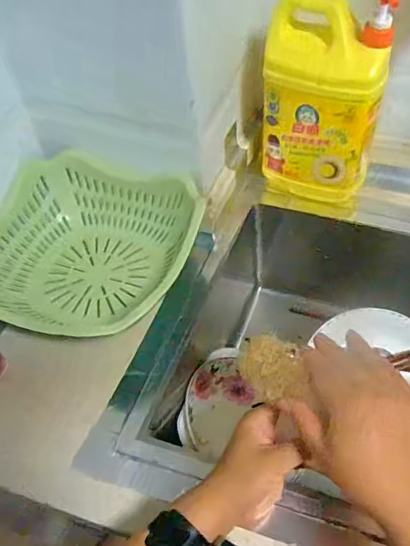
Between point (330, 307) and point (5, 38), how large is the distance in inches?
22.35

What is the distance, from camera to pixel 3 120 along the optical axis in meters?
0.62

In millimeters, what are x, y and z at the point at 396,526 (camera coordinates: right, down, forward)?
(134, 177, 292)

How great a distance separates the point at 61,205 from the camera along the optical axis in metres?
0.66

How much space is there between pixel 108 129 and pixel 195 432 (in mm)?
429

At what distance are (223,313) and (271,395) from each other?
32.3cm

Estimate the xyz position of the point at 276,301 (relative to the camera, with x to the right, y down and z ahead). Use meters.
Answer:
(0.131, 0.055, 0.830)

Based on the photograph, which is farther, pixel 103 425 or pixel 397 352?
pixel 397 352

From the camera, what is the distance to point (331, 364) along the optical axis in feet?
1.24

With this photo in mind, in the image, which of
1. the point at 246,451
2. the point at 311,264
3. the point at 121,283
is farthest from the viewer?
the point at 311,264

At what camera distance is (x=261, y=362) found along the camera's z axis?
0.39 m

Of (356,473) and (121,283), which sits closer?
(356,473)

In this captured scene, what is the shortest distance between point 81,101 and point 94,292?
25.5cm

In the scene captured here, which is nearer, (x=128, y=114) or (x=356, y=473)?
(x=356, y=473)

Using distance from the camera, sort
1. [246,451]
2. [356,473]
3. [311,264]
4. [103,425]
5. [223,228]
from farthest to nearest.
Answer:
[311,264] → [223,228] → [103,425] → [246,451] → [356,473]

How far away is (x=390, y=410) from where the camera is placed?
1.084 ft

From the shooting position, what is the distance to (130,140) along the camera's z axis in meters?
0.71

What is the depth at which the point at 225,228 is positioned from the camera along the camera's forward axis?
675 millimetres

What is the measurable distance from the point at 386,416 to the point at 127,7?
579 millimetres

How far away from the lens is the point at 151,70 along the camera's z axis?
2.241 feet

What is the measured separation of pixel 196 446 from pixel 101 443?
0.410ft

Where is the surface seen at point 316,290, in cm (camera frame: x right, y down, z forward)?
(19.3, 3.4, 79.3)

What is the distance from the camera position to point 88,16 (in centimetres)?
63.4
